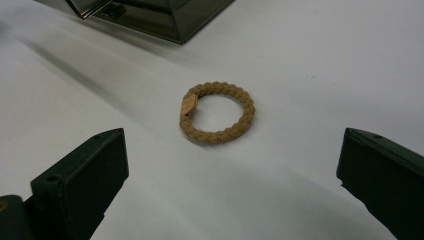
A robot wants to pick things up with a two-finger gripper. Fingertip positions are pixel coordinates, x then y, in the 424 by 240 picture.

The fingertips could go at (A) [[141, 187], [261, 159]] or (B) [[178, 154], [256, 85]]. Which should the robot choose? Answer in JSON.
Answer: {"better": "B", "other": "misses"}

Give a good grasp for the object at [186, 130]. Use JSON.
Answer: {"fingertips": [[166, 125], [266, 98]]}

